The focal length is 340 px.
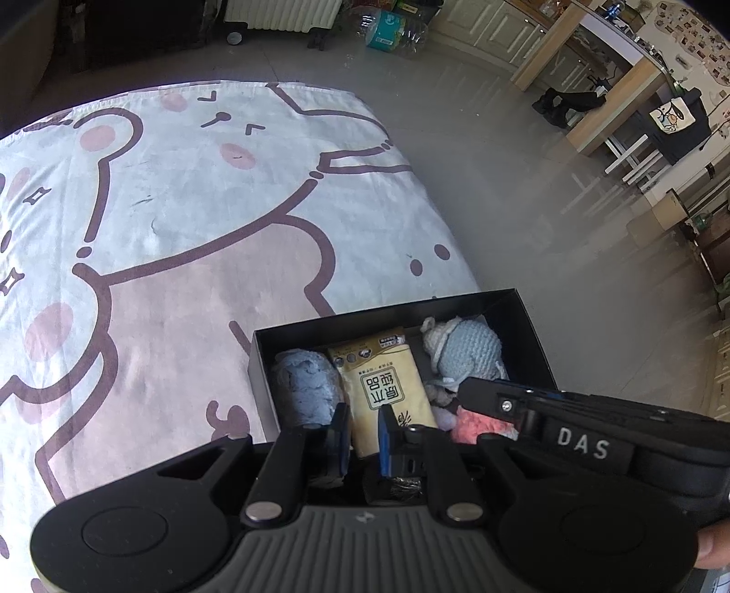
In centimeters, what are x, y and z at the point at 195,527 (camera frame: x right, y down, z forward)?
(-3.1, 3.9, 4.5)

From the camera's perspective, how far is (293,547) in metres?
0.04

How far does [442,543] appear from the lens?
46mm

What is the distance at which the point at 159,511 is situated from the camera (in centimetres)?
4.7

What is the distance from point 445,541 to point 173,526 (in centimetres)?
4.8

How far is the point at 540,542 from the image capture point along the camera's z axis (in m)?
0.04

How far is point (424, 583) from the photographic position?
0.120 feet

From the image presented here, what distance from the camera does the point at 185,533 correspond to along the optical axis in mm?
42

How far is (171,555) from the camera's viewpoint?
1.42 inches

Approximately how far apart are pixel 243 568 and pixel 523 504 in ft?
0.17

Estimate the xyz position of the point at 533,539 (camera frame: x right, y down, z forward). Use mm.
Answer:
(28, 39, 42)

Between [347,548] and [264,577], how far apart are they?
1.5 centimetres

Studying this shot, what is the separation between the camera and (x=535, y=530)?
0.04 metres
